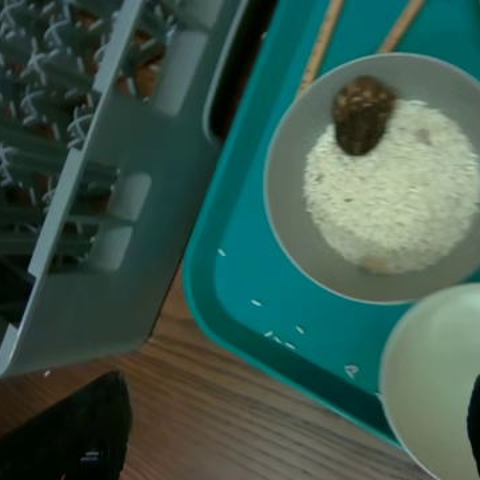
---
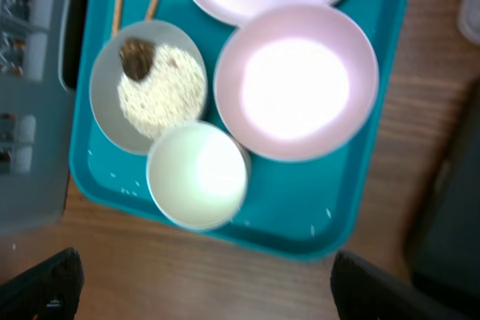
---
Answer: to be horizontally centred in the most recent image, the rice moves right.
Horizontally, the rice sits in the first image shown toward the right.
